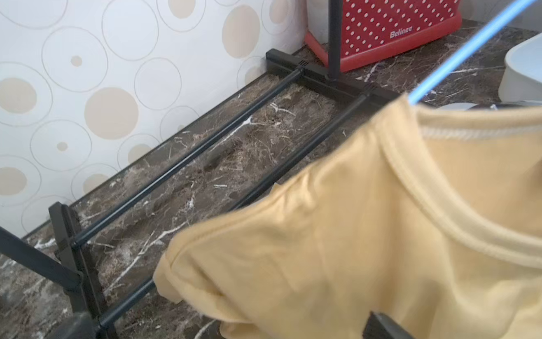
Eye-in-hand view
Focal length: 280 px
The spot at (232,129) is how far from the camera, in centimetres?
57.4 cm

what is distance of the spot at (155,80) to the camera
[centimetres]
55.3 cm

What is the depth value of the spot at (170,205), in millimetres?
476 mm

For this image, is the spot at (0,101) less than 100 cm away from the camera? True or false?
True

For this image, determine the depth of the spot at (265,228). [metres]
0.126 m

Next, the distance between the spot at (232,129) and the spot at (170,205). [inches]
7.8 in

